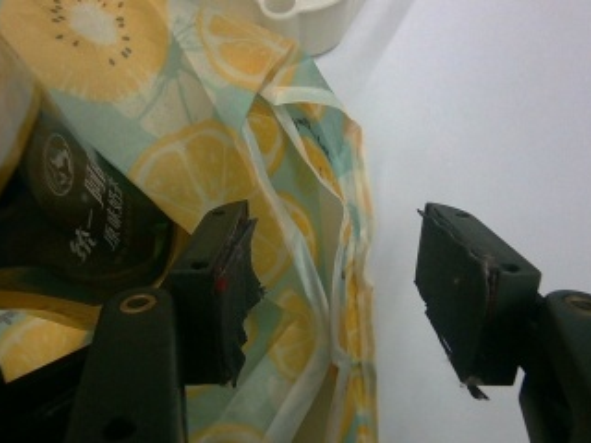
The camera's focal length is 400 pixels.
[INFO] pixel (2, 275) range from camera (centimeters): 7.7
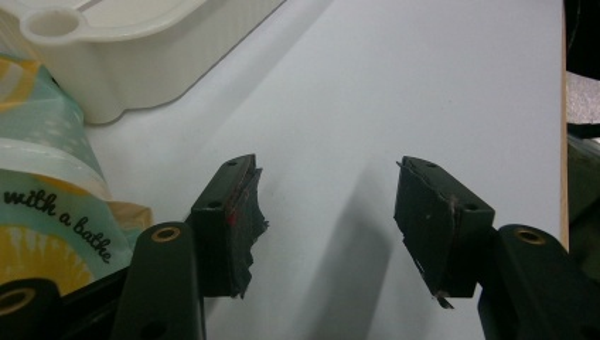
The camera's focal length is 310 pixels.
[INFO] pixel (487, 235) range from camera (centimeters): 6.6
